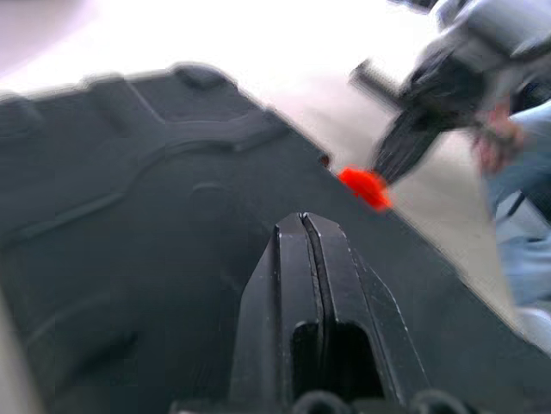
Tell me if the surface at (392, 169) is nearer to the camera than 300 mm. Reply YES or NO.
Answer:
YES.
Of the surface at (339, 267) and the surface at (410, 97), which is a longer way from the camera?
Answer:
surface at (410, 97)
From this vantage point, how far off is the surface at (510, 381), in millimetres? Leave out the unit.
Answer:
91
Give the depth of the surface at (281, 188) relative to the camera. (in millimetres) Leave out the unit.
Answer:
126
